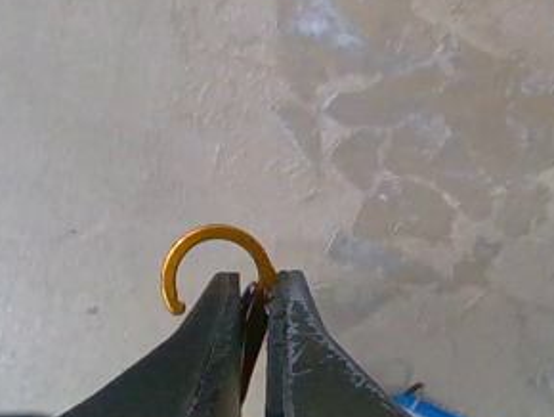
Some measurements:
Q1. closer to camera: the spot at pixel (354, 377) or the spot at pixel (329, 220)?
A1. The spot at pixel (354, 377), by the look of it.

Q2. Could you tell me how far apart the spot at pixel (354, 377) and the spot at pixel (136, 268) really are?
A2. ~12.9 cm

Q3. Give the depth of the spot at pixel (255, 79) relative to the camera.
A3. 22.3 cm.

Q4. Does the spot at pixel (128, 226) lie beyond 40 cm of the camera?
A4. No

Q5. Has the spot at pixel (377, 284) got more than 15 cm of space between it and the camera?
A5. Yes

Q6. From this vantage point, how far off is the spot at pixel (136, 268)?
A6. Estimated at 21.2 cm.

Q7. How far does the camera sit from the spot at pixel (543, 266)?
A7. Approximately 22.2 cm.

Q8. The spot at pixel (329, 220) to the spot at pixel (255, 79), how far?
A8. Around 4.8 cm, point to point.

